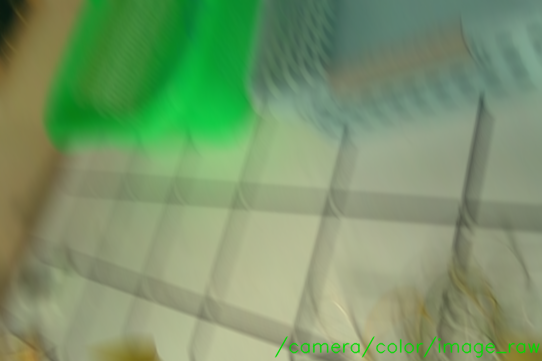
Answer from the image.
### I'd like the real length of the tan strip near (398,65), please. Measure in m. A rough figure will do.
0.08

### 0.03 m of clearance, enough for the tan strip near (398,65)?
Yep.

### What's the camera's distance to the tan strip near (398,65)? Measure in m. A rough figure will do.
0.23

